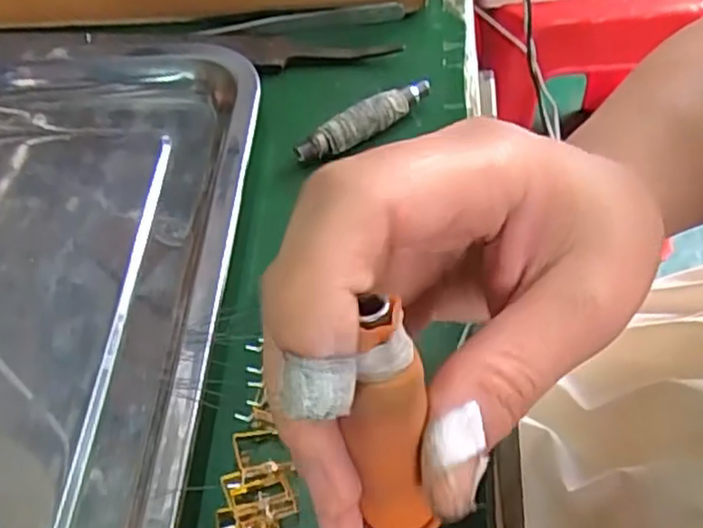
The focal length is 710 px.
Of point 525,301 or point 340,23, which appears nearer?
point 525,301

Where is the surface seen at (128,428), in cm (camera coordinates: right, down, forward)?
(-8.3, 6.1, 26.4)

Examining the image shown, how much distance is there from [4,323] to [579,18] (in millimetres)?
814

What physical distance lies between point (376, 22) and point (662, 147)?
20.9cm

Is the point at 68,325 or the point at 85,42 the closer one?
the point at 68,325

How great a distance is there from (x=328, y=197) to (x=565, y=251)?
0.193 ft

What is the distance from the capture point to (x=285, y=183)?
33.0 centimetres

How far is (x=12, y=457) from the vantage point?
259 millimetres

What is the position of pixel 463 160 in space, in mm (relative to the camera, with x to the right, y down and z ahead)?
(22, -20, 138)

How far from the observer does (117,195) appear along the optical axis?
13.00 inches

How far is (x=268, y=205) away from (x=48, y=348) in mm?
110

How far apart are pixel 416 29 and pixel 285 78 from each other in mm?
79

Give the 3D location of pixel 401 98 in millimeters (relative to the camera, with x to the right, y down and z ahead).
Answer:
(24, -78, 335)

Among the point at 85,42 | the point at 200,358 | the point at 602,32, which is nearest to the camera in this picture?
the point at 200,358

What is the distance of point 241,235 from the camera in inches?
12.05

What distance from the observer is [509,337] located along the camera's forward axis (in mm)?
149

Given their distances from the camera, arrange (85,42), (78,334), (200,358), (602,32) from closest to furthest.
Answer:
(200,358) → (78,334) → (85,42) → (602,32)

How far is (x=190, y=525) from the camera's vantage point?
226 mm

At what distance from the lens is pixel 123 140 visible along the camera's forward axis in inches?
13.93

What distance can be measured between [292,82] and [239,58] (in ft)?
0.101

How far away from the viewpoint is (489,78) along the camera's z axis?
421mm

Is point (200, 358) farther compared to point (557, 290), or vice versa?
point (200, 358)

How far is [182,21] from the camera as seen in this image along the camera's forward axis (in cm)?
40.4
